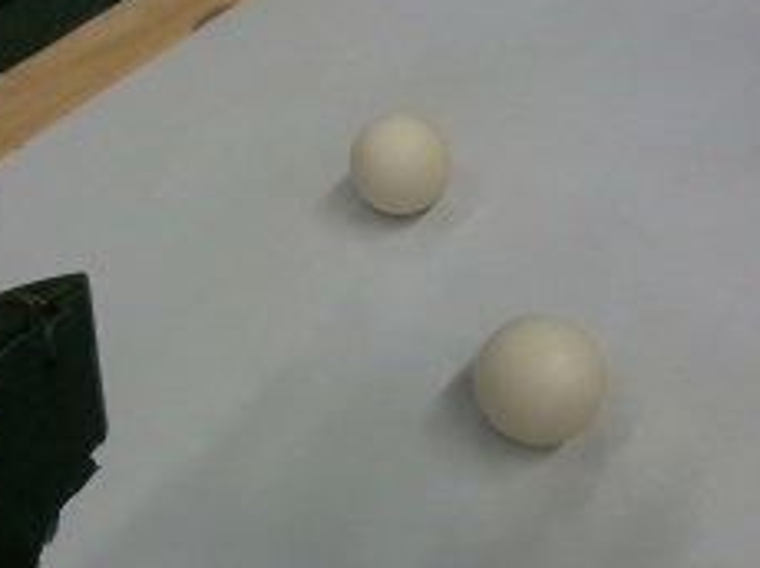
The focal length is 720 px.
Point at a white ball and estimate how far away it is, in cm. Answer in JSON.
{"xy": [540, 368], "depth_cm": 20.8}
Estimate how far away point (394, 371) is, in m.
0.252
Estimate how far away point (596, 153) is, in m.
0.312
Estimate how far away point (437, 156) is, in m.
0.279
